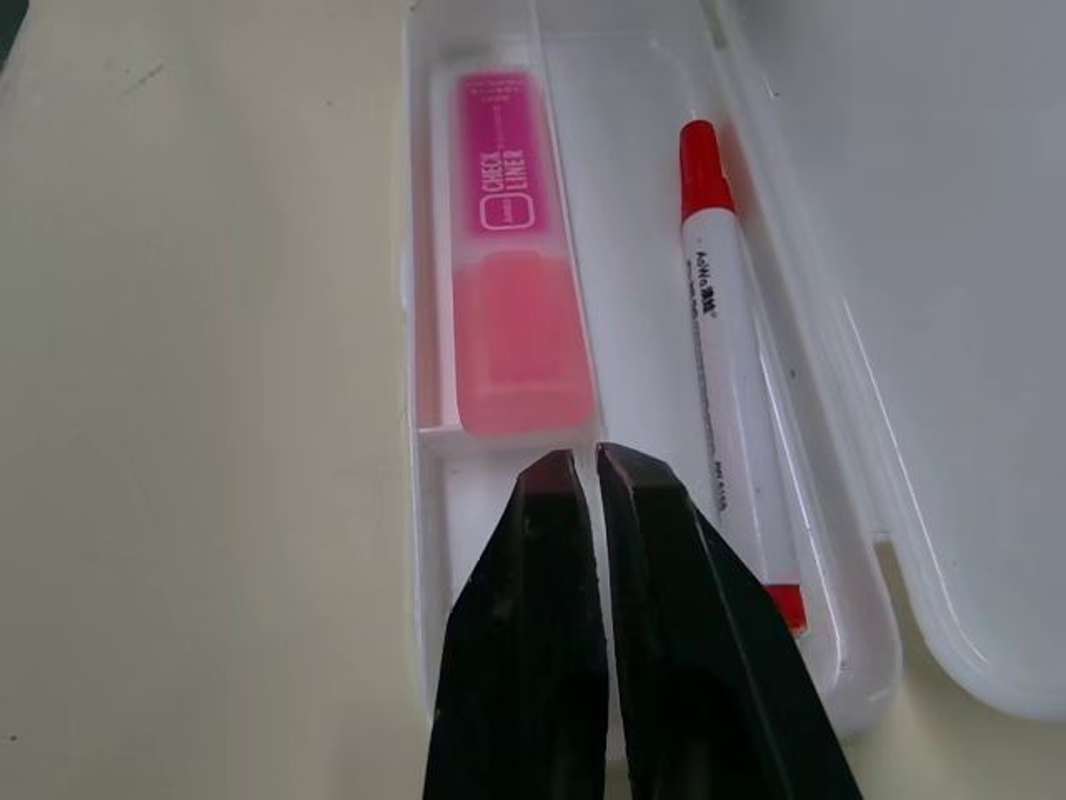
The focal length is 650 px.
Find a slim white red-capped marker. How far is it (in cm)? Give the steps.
Pixel: (745, 467)
Edge pixels: (703, 384), (762, 374)
Apparent size = √((762 - 703)² + (384 - 374)²) = 60 px
Real size ≈ 1.4 cm
Distance from the camera = focal length · real size / apparent size = 650 · 1.4 / 60 = 15.2 cm
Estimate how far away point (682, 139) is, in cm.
17.2
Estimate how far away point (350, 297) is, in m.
0.16
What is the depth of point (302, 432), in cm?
14.8
